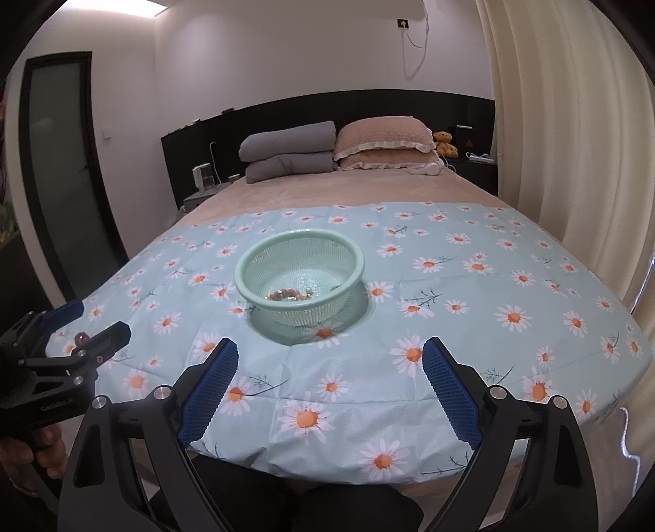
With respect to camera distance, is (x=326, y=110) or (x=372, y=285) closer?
(x=372, y=285)

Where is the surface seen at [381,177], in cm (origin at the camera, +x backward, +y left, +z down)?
(-124.4, -28.8, -49.8)

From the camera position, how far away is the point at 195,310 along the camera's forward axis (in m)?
0.433

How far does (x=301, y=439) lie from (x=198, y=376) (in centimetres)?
22.1

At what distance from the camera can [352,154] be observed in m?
1.502

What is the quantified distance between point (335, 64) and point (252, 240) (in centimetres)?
176.1

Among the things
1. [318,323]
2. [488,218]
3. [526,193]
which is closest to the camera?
[318,323]

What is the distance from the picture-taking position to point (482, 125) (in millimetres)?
1521

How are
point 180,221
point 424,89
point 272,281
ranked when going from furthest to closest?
point 424,89
point 180,221
point 272,281

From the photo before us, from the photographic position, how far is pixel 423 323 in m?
0.351

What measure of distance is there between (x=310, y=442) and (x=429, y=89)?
2225 millimetres

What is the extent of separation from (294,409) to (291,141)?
1.543 m

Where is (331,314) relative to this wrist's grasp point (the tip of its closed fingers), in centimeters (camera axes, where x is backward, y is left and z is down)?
(-25.8, -0.6, 3.0)

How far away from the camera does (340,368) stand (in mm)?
307

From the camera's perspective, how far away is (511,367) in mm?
249

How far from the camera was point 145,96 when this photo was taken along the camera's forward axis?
1470 mm

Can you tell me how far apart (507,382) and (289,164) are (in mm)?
1586

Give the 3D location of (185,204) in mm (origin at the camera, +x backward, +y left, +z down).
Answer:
(-1781, 1157, -556)

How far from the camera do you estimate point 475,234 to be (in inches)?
22.24

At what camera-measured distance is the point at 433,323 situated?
34.7 centimetres

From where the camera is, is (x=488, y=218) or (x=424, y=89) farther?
(x=424, y=89)

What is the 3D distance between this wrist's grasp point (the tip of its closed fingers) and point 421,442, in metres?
0.202

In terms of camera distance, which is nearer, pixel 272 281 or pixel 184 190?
pixel 272 281

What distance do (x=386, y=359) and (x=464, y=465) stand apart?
176 millimetres

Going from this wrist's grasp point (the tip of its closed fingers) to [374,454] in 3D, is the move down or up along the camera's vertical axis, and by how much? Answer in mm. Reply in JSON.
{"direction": "down", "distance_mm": 163}

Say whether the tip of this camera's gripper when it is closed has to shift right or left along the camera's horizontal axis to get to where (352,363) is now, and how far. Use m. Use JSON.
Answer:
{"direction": "right", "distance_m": 0.032}

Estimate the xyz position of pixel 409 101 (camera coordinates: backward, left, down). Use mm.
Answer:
(-1538, -638, -1318)
